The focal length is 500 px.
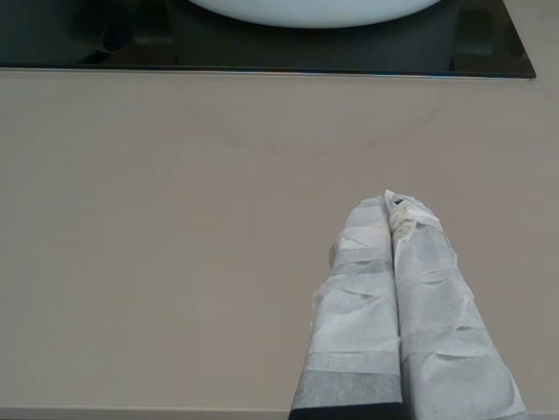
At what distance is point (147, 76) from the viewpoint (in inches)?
15.89

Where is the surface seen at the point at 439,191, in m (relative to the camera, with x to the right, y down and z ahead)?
(0.101, -0.012, 0.303)

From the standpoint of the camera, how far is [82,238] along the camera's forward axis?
30.1 cm

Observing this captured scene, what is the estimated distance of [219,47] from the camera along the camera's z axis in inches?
16.66

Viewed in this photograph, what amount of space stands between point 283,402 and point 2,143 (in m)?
0.266

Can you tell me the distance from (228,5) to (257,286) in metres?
0.267

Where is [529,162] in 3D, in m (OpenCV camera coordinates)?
(0.167, -0.032, 0.313)

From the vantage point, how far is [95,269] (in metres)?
0.286

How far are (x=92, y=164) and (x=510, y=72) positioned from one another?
0.315 metres

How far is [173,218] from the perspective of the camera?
306mm

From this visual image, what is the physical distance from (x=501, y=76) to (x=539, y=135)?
0.229 ft

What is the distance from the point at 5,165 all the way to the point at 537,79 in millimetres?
386

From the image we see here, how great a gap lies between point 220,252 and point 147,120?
5.23 inches

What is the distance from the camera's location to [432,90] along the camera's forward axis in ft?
1.211

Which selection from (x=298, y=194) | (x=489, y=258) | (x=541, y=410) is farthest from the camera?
(x=298, y=194)

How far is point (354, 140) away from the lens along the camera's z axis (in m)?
0.339

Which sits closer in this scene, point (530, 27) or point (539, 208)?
point (539, 208)

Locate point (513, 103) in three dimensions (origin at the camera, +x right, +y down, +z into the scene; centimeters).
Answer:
(17.5, -8.0, 35.4)

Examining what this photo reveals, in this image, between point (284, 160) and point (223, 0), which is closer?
point (284, 160)

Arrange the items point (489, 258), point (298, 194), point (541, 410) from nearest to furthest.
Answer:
point (541, 410)
point (489, 258)
point (298, 194)

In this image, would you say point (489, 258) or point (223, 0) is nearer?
point (489, 258)

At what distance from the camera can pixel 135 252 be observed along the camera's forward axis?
0.291 metres

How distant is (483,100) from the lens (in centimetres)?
35.9
